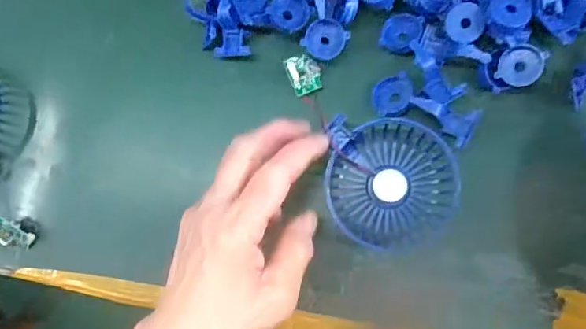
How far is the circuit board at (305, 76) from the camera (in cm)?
37.5
